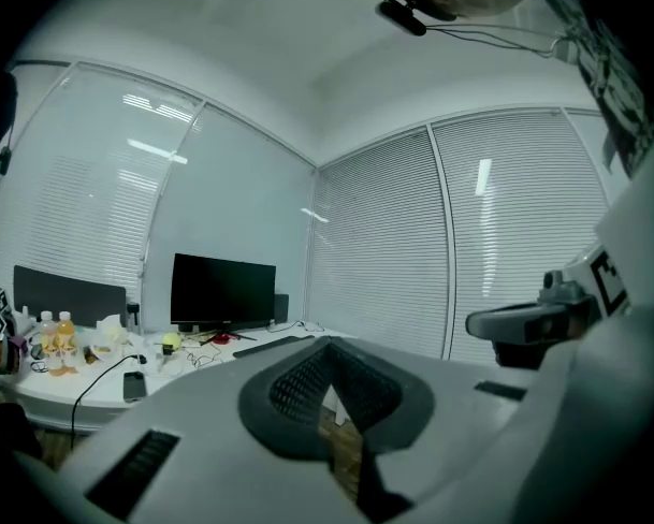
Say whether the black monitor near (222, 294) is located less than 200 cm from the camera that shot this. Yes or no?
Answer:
Yes.
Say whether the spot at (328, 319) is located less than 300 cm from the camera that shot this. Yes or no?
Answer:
Yes.
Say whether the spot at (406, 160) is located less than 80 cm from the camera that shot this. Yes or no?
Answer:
No.
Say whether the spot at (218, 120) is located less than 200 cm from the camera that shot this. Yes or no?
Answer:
Yes.
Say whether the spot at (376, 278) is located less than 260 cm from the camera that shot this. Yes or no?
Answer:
Yes.
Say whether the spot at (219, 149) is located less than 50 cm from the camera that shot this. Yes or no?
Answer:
No.
